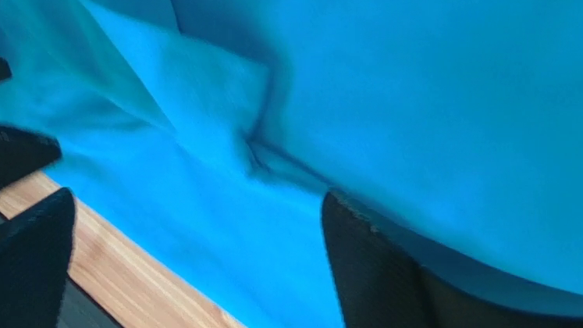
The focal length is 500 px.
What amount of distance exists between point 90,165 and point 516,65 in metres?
0.221

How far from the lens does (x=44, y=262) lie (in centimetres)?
11.1

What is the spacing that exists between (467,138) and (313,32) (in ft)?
0.227

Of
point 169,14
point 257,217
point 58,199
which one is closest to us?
point 58,199

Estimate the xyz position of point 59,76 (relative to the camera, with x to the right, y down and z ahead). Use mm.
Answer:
(-129, -49, 262)

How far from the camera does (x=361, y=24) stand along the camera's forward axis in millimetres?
193

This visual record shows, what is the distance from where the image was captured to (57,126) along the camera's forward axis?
27.7cm

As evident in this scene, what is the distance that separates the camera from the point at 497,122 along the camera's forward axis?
0.621 ft

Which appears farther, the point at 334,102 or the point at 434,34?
the point at 334,102

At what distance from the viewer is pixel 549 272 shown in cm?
20.3

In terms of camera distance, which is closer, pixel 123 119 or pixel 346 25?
pixel 346 25

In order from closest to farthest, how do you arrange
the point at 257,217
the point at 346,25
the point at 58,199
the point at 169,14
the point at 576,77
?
the point at 58,199 < the point at 576,77 < the point at 346,25 < the point at 169,14 < the point at 257,217

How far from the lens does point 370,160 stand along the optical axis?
0.701 feet

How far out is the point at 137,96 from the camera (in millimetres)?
244

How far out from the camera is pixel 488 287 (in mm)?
81

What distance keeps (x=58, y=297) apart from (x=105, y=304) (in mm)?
226

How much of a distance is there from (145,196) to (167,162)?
3.0cm

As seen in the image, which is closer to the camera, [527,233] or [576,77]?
[576,77]

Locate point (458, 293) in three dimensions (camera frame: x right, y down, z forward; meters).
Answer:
(0.023, 0.018, 0.077)

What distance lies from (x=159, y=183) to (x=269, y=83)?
0.299 ft

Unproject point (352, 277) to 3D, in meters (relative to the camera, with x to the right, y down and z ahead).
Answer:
(0.014, 0.027, 0.125)

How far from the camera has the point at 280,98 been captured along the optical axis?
0.218 meters

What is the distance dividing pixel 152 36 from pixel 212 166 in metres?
0.065
